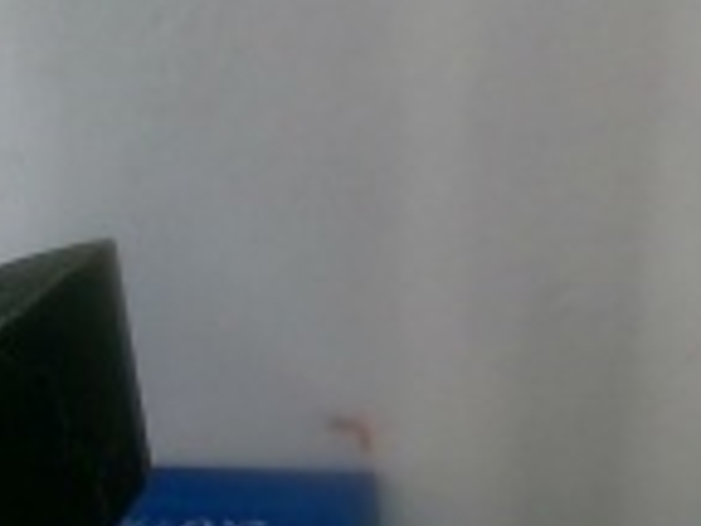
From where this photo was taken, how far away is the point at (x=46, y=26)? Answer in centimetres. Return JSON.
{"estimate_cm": 23}

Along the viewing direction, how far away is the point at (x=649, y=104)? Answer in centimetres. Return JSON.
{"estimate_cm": 21}

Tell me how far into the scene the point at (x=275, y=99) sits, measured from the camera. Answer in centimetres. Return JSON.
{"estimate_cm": 22}

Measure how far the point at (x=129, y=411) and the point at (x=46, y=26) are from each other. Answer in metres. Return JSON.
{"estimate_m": 0.15}

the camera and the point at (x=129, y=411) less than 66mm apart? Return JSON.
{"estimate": false}

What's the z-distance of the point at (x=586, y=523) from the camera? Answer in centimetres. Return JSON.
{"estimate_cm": 24}

